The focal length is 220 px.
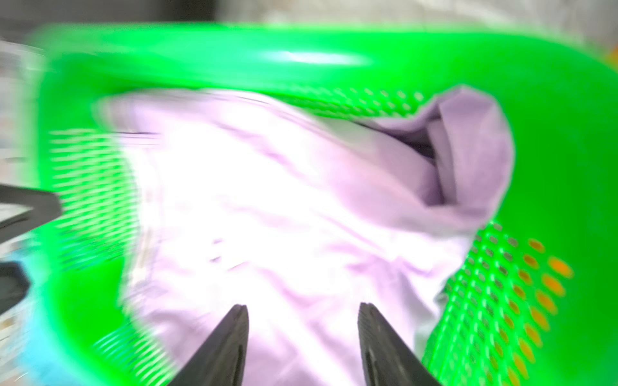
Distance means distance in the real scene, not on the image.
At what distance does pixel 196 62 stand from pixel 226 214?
0.352 ft

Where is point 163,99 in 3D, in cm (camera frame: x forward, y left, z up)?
(16.7, 11.0, 6.7)

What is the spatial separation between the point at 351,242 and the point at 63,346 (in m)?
0.276

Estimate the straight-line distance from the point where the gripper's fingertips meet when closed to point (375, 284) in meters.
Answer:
0.086

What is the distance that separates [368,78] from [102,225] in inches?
10.79

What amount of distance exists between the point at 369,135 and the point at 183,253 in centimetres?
20.9

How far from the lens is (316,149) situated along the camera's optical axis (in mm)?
141

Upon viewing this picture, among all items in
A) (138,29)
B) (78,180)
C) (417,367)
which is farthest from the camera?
(78,180)

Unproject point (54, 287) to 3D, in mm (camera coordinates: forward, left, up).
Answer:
(199, 231, -82)

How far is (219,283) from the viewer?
21.5 centimetres

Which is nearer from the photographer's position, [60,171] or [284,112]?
[284,112]

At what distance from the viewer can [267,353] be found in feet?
0.629

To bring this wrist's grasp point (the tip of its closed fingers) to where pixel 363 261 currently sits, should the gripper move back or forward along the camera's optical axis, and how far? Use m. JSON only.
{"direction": "forward", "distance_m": 0.067}

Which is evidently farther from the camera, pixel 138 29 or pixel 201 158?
pixel 201 158

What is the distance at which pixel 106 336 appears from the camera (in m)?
0.215

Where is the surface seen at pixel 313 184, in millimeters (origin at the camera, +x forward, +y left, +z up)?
(147, -6, 5)

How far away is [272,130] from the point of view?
0.471 ft

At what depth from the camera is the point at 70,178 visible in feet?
0.632

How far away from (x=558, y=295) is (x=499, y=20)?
0.158m

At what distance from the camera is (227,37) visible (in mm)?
108

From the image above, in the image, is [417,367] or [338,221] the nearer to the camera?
[417,367]

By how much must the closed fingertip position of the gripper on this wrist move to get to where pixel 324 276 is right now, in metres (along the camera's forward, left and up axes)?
(0.079, -0.015, -0.013)

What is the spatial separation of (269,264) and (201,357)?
124mm

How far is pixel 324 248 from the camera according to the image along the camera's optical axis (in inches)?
6.53

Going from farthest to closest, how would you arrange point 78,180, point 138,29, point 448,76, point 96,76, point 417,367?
1. point 78,180
2. point 96,76
3. point 138,29
4. point 448,76
5. point 417,367

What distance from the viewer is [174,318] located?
229mm

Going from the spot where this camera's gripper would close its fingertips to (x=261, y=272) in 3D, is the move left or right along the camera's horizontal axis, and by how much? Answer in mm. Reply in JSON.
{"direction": "left", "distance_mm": 40}
